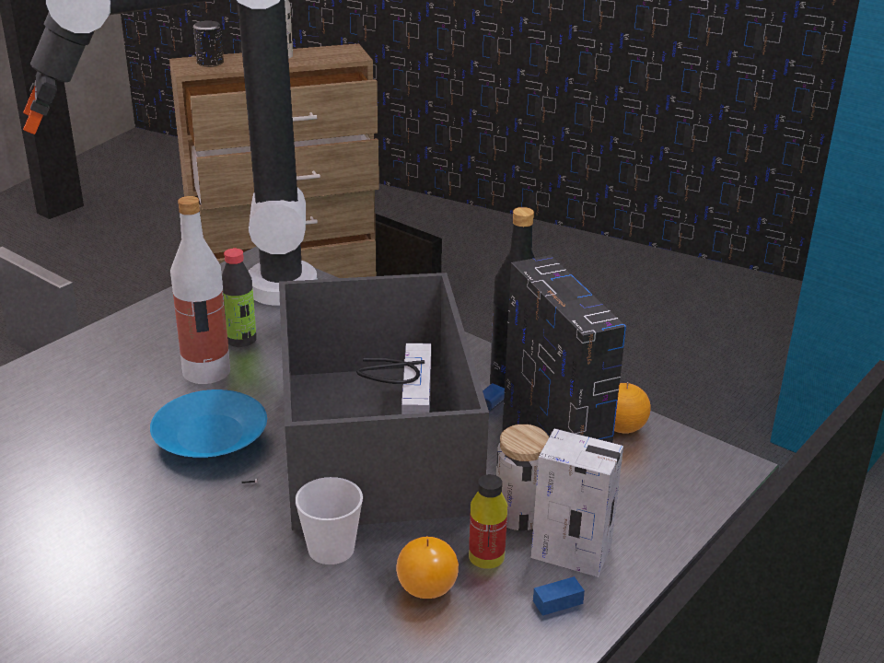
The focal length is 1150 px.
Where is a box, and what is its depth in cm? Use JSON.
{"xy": [560, 354], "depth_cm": 148.7}
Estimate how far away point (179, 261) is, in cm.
173.4
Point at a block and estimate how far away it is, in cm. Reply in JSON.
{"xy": [558, 596], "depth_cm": 140.7}
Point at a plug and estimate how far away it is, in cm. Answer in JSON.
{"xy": [493, 395], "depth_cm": 177.9}
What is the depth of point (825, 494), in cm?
144.5
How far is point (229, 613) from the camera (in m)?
1.40
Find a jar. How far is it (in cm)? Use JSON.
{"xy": [519, 472], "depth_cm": 148.3}
